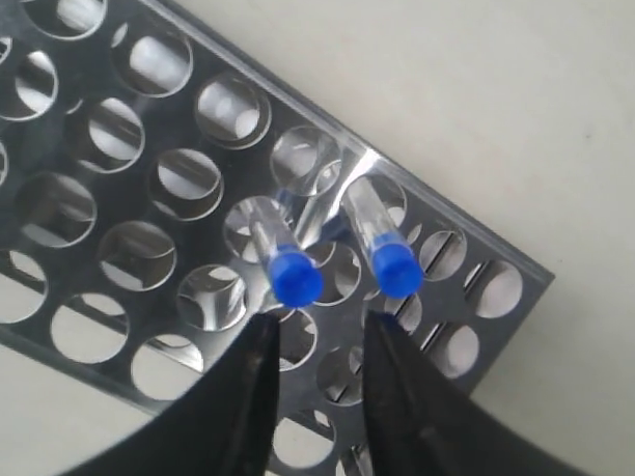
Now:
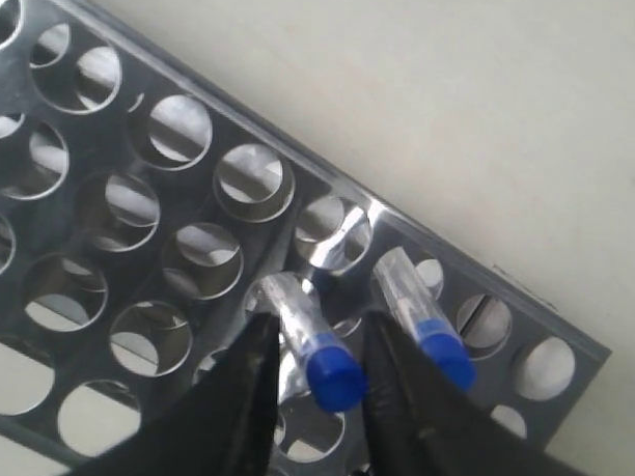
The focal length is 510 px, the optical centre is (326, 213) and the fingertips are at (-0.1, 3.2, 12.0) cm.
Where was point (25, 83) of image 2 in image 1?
[15, 9]
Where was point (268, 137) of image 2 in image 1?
[245, 68]
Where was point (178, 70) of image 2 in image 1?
[162, 1]
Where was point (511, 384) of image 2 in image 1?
[466, 304]
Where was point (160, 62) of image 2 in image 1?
out of view
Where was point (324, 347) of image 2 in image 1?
[286, 254]
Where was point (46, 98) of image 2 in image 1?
[35, 23]
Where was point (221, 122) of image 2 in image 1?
[201, 52]
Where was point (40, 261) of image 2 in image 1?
[32, 179]
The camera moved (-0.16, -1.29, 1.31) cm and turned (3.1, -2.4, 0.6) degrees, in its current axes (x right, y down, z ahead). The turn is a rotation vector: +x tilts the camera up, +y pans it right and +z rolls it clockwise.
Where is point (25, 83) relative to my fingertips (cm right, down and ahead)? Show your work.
Same point in image 1: (15, 9)
Lens distortion: small
Without the rotation = (15, 9) rotated by (-3.1, 2.4, -0.6) degrees = (47, 48)
Parallax in y = 48 − 83 = -35 px
Pixels from centre = 48 − 213 = -165 px
Depth = (focal length × move down − pixels from centre × move ahead) ÷ parallax = (510 × (-1.29) − (-165) × 1.31) ÷ (-35) = (-657.9 − (-216.15)) ÷ (-35) = -441.75 ÷ (-35) = 12.6 cm
Right of the camera = (x − centre x) × depth ÷ focal length = (25 − 326) × 12.6 ÷ 510 = -7.4 cm
Down from the camera = (y − centre y) × depth ÷ focal length = (83 − 213) × 12.6 ÷ 510 = -3.2 cm
Offset = (right, down, depth) − fingertips = (-7.4, -3.2, 12.6) − (-0.1, 3.2, 12.0) = (-7.3, -6.4, 0.6) cm
Would closing now pinch that exact spot? no
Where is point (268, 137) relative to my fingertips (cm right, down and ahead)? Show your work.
Same point in image 1: (245, 68)
Lens distortion: small
Without the rotation = (245, 68) rotated by (-3.1, 2.4, -0.6) degrees = (266, 99)
Parallax in y = 99 − 137 = -38 px
Pixels from centre = 99 − 213 = -114 px
Depth = (focal length × move down − pixels from centre × move ahead) ÷ parallax = (510 × (-1.29) − (-114) × 1.31) ÷ (-38) = (-657.9 − (-149.34)) ÷ (-38) = -508.56 ÷ (-38) = 13.4 cm
Right of the camera = (x − centre x) × depth ÷ focal length = (268 − 326) × 13.4 ÷ 510 = -1.5 cm
Down from the camera = (y − centre y) × depth ÷ focal length = (137 − 213) × 13.4 ÷ 510 = -2.0 cm
Offset = (right, down, depth) − fingertips = (-1.5, -2.0, 13.4) − (-0.1, 3.2, 12.0) = (-1.4, -5.2, 1.4) cm
Would closing now pinch that exact spot? no
